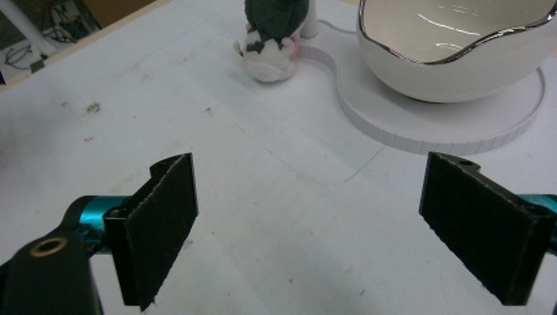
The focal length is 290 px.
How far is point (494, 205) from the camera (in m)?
0.071
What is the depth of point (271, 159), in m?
0.244
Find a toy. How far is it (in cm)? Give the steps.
Location: (273, 33)
Edge pixels: (246, 31), (297, 43)
Span in the image = sqrt((297 - 246)**2 + (43 - 31)**2) = 52 px
Actual span ~ 5.2 cm
Distance = focal length * actual span / span in the image = 290 * 5.2 / 52 = 29.0 cm
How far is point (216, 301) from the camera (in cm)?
18.2
